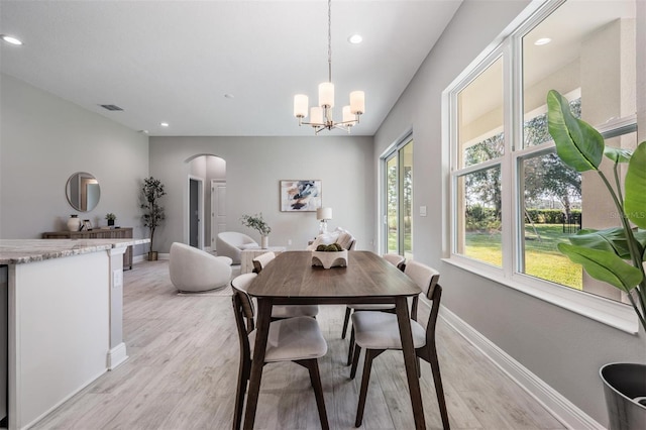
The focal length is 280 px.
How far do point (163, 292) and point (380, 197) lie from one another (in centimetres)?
441

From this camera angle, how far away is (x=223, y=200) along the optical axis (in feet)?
26.6

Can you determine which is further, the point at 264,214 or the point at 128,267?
the point at 264,214

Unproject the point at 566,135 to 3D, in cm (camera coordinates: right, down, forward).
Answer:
(83, -27, 93)

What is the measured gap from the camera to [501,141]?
82.0 inches

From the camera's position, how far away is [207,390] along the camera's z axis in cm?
170

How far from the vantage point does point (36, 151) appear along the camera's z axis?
3957 mm

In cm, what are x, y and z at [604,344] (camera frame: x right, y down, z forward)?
(123, 57, 121)

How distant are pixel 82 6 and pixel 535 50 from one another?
364 cm

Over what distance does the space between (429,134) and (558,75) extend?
5.03 feet

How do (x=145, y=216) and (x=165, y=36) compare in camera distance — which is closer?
(x=165, y=36)

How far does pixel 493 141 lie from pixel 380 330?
1762mm

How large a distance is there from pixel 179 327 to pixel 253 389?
6.15ft

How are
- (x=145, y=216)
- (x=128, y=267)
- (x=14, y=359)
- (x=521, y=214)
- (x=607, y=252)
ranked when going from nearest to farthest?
(x=607, y=252) → (x=14, y=359) → (x=521, y=214) → (x=128, y=267) → (x=145, y=216)

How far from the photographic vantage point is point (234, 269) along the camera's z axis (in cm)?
538

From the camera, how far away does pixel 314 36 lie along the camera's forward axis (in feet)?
9.21

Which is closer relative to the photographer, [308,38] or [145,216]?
[308,38]

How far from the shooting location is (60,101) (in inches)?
169

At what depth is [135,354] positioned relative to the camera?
214 centimetres

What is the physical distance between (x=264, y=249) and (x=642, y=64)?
4.48m

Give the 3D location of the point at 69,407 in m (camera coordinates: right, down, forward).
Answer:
(-1.43, 1.09, 1.55)

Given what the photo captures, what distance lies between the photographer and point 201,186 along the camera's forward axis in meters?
7.77

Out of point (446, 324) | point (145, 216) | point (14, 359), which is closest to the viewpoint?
point (14, 359)
